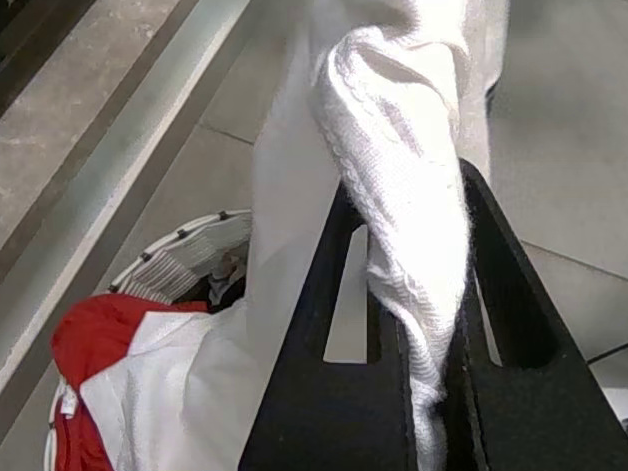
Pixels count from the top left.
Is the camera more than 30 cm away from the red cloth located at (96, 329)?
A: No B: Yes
B
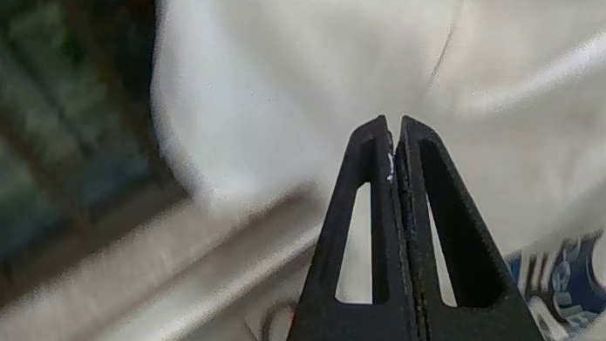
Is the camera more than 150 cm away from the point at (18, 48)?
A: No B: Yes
A
